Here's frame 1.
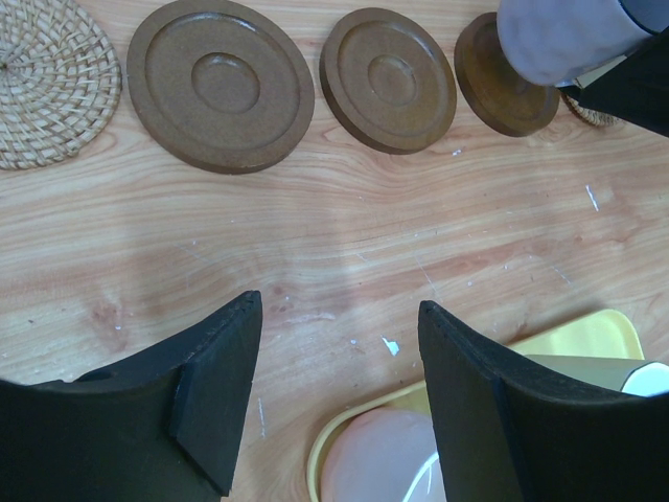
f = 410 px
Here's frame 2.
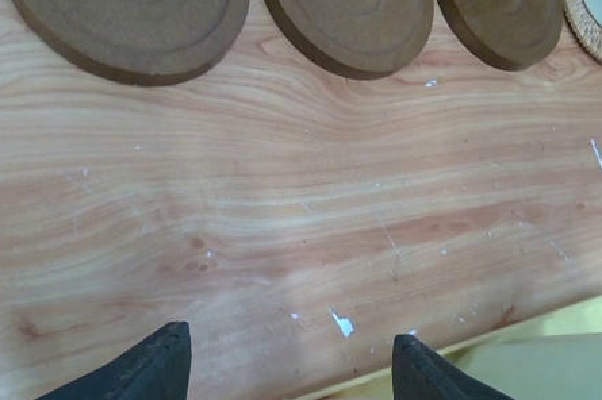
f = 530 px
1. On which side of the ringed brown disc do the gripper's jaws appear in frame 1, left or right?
right
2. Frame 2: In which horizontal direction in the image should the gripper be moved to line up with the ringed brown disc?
left
